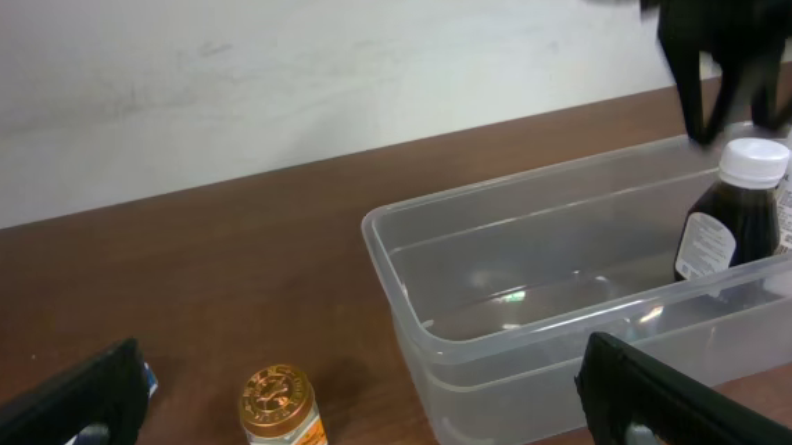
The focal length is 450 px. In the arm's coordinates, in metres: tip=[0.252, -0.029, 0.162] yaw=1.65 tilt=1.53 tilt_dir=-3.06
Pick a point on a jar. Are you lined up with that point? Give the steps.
Jar: at (280, 422)
Where the gripper would land if lowered straight down: below the image
Gap right in the image ≈ -0.060 m
Gap up in the image ≈ 0.078 m
Image right, in the arm's axes = (cos(yaw), sin(yaw)) = (cos(1.65), sin(1.65)) = (-0.079, 0.997)
Image up, in the arm's axes = (-sin(yaw), cos(yaw)) = (-0.997, -0.079)
Move = gap right × image right + gap up × image up = -0.060 × (-0.079, 0.997) + 0.078 × (-0.997, -0.079) = (-0.073, -0.066) m
New position = tip + move = (0.252, -0.029) + (-0.073, -0.066) = (0.179, -0.095) m
Length of the move = √((-0.073)² + (-0.066)²) = 0.098 m
Lined up (within 0.02 m)? 0.098 ≥ 0.02, so no
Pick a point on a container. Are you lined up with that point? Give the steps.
Container: at (522, 259)
Where the gripper would land if lowered straight down: below the image
Gap right in the image ≈ 0.099 m
Gap up in the image ≈ 0.210 m
Image right, in the arm's axes = (cos(yaw), sin(yaw)) = (cos(1.65), sin(1.65)) = (-0.079, 0.997)
Image up, in the arm's axes = (-sin(yaw), cos(yaw)) = (-0.997, -0.079)
Move = gap right × image right + gap up × image up = 0.099 × (-0.079, 0.997) + 0.210 × (-0.997, -0.079) = (-0.217, 0.082) m
New position = tip + move = (0.252, -0.029) + (-0.217, 0.082) = (0.035, 0.053) m
Length of the move = √((-0.217)² + 0.082²) = 0.232 m
Lined up (within 0.02 m)? 0.232 ≥ 0.02, so no
